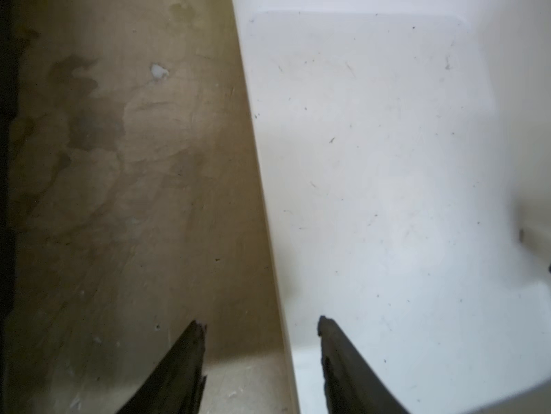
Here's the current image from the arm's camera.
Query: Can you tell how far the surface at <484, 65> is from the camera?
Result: about 17.3 cm
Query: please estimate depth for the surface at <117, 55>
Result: about 11.7 cm
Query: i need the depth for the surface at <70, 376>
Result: about 9.5 cm
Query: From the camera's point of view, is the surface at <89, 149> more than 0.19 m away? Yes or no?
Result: no
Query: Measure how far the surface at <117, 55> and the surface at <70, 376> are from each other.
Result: about 14.4 cm
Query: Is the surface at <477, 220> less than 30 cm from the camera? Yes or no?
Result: yes
